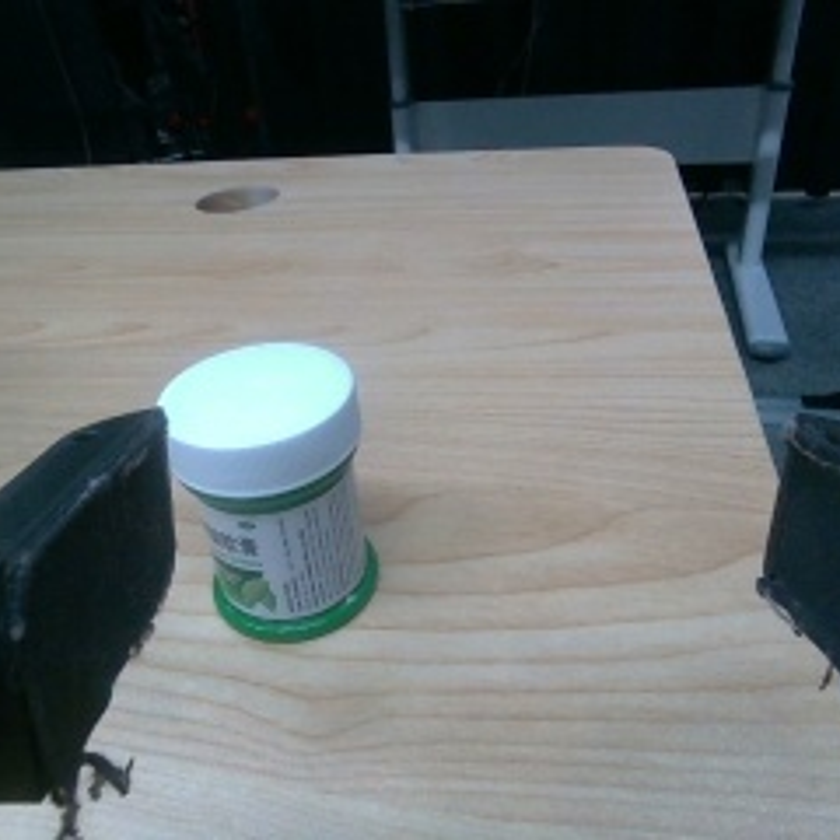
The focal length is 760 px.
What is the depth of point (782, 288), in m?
1.54
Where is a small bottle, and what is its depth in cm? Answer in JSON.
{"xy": [257, 407], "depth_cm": 15.1}
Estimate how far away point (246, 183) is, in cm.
47.4
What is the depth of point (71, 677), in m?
0.07
